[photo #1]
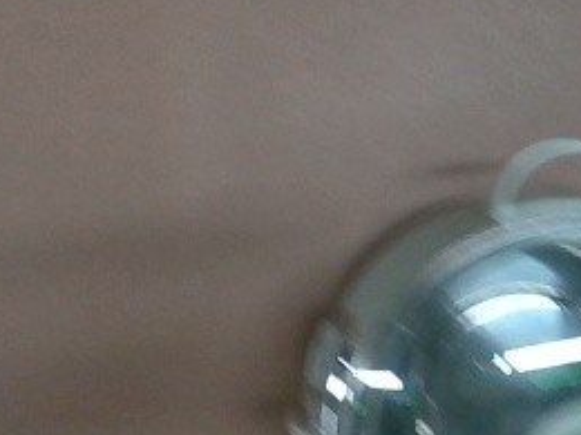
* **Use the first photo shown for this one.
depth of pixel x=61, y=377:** 0.558 meters.
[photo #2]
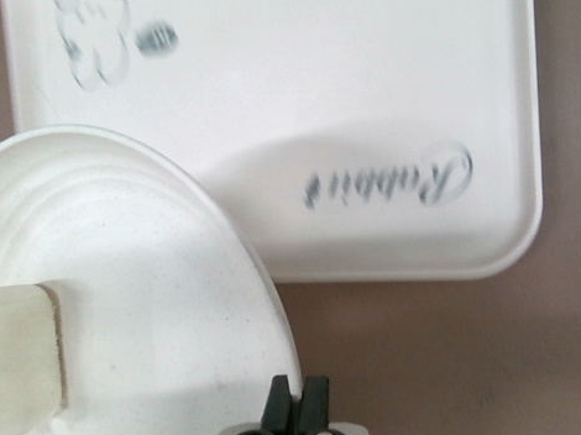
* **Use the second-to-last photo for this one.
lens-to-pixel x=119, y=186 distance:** 0.549 meters.
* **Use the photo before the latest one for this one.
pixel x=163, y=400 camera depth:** 0.559 meters.
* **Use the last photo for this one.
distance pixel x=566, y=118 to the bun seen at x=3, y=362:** 0.258 meters.
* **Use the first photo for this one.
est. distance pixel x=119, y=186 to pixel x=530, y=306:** 0.261 meters.
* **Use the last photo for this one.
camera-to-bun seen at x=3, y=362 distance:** 0.196 meters.
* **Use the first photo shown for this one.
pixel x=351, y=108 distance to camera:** 0.546 meters.
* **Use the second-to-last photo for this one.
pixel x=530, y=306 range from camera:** 0.493 meters.
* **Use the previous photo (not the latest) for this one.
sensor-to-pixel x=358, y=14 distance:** 0.542 meters.
